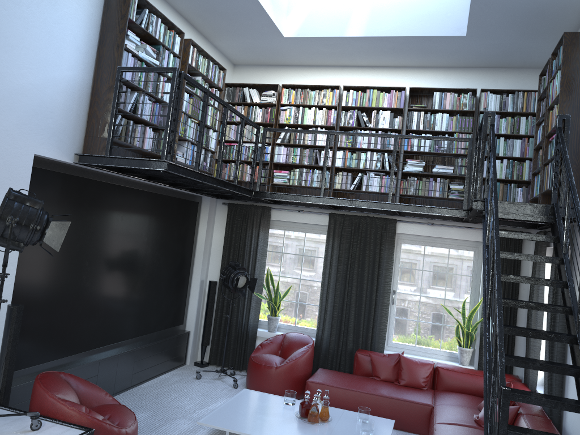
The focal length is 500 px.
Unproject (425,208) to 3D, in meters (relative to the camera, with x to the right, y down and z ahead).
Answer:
(1.59, 0.13, 5.87)

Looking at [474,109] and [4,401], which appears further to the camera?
[474,109]

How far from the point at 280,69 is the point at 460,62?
2.59 m

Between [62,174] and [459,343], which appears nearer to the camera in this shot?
[62,174]

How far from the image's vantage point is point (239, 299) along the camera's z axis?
7.27 meters

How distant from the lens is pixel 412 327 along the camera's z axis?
6.78 meters

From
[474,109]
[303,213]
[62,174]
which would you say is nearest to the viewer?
[62,174]

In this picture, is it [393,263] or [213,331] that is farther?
[213,331]

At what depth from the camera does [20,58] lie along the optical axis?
394 cm

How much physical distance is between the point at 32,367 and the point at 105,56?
292cm

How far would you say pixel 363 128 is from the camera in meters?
6.89

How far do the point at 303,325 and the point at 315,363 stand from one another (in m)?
0.57

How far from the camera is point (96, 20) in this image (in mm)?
4732

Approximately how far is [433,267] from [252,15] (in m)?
4.00

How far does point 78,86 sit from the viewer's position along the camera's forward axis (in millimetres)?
4581

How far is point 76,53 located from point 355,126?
372 centimetres

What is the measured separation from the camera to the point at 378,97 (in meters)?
6.84

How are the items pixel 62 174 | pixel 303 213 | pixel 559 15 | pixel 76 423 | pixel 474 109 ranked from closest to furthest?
pixel 76 423
pixel 62 174
pixel 559 15
pixel 474 109
pixel 303 213

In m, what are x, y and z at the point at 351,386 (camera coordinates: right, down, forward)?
(0.71, 2.18, 5.80)

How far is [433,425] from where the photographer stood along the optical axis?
4918 mm

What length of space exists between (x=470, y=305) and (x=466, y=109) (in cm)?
256

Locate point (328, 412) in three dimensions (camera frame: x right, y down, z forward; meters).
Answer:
(0.37, 2.09, 4.88)

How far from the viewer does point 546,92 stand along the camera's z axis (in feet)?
17.1
